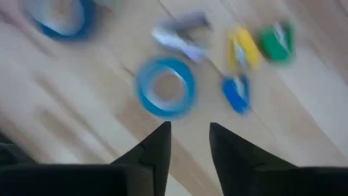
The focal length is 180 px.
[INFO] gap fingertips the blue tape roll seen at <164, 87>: 10.2 cm
